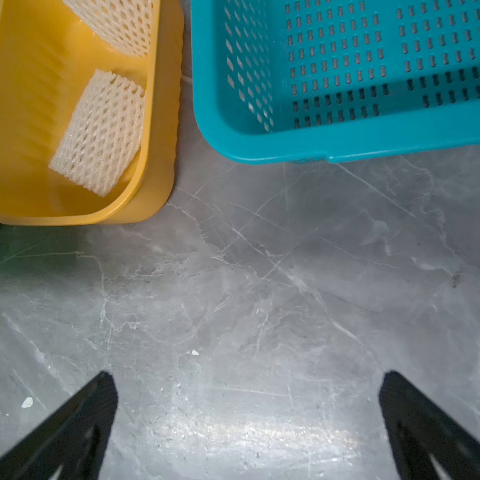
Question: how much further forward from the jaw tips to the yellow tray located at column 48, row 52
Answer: 26 cm

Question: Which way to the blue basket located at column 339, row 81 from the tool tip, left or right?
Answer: Right

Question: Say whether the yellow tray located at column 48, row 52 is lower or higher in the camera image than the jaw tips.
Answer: Higher

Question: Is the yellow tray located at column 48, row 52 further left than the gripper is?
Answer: Yes

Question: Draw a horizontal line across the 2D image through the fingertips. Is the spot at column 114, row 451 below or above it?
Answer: Below

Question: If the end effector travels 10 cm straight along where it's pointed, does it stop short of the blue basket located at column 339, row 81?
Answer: Yes

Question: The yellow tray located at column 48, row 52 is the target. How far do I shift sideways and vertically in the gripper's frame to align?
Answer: Left by 20 cm / up by 12 cm

